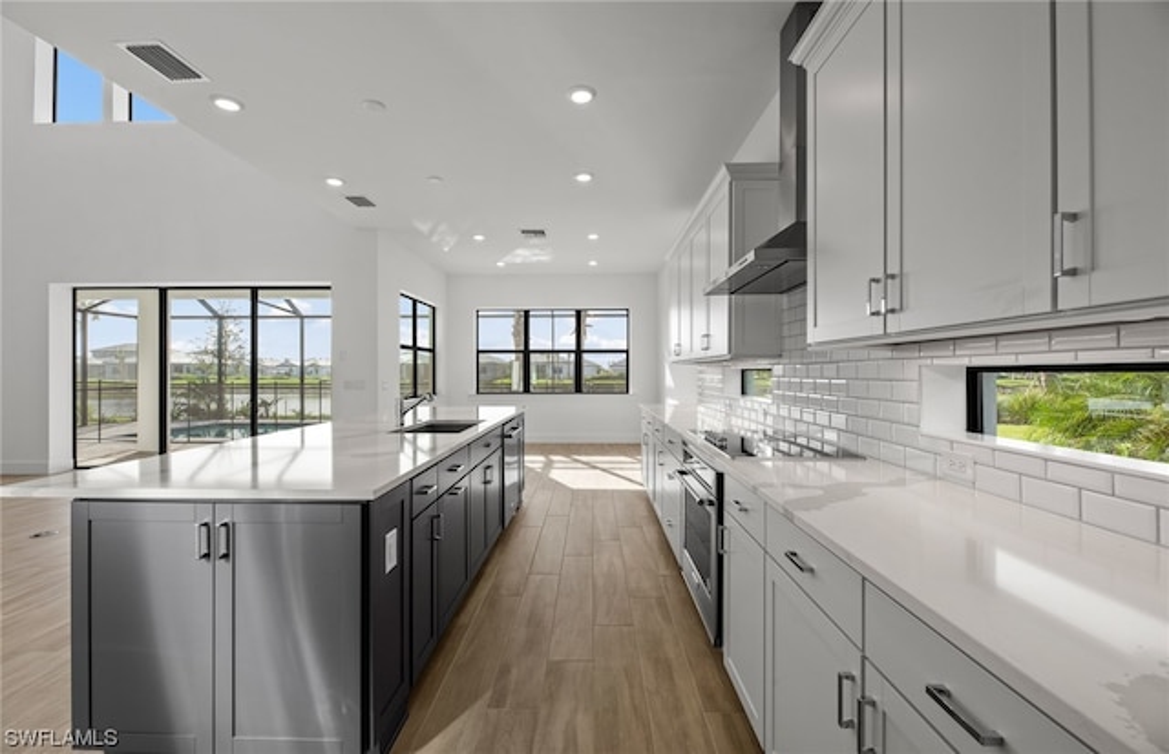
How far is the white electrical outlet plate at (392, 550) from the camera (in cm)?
168.7
